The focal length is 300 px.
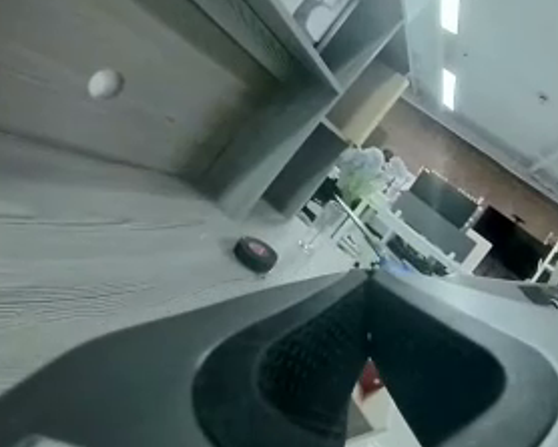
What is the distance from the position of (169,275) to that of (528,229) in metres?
5.37

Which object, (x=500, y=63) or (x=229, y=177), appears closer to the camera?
(x=229, y=177)

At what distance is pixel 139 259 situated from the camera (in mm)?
380

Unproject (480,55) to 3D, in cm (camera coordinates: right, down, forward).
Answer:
(218.2, -178.2, 246.4)

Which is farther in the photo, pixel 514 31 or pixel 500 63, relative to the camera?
pixel 500 63

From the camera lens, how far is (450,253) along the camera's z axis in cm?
239.1

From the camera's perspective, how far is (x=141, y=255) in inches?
15.22

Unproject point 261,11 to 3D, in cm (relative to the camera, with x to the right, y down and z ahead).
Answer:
(-3.9, -28.8, 35.9)

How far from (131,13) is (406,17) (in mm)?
497

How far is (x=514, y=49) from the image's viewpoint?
1.99 meters

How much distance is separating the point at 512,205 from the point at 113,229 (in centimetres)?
536.7

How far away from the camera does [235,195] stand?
0.65 m

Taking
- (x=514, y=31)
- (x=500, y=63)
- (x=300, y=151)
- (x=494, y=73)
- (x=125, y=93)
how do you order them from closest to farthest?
(x=125, y=93) < (x=300, y=151) < (x=514, y=31) < (x=500, y=63) < (x=494, y=73)

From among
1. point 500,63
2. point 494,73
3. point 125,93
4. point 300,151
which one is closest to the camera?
point 125,93

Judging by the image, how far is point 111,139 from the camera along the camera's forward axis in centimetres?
46.1

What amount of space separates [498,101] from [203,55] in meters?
4.11

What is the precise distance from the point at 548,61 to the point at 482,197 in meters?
2.86

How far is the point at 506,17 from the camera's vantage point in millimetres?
1709

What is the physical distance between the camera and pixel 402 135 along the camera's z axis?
15.847 feet

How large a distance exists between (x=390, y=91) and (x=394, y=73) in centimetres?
5.3

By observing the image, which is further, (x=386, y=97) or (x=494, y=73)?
(x=494, y=73)

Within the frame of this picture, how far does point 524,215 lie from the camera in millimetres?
3951

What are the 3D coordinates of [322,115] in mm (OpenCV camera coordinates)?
(79, -209, 563)
